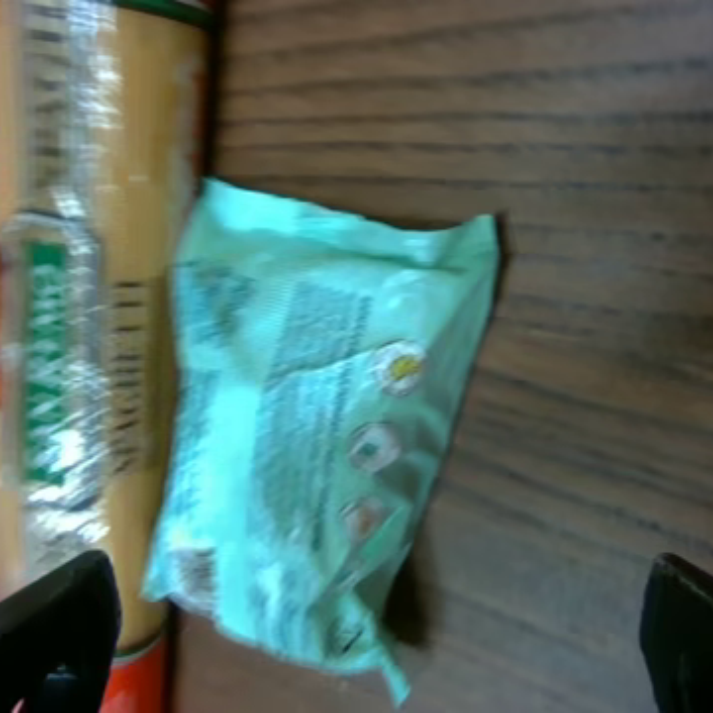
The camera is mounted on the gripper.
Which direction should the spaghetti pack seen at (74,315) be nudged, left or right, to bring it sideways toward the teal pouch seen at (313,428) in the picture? right
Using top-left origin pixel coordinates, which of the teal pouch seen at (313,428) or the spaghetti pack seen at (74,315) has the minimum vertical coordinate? the spaghetti pack
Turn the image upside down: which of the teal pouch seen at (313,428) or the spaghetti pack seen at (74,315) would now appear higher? the teal pouch
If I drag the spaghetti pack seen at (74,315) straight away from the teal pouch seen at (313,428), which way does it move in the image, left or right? left
